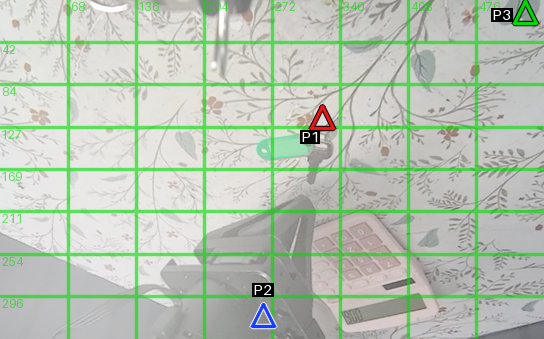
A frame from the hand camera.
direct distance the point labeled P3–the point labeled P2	8.8 in
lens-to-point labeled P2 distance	9.8 in
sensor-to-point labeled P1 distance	13.9 in
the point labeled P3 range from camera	11.2 in
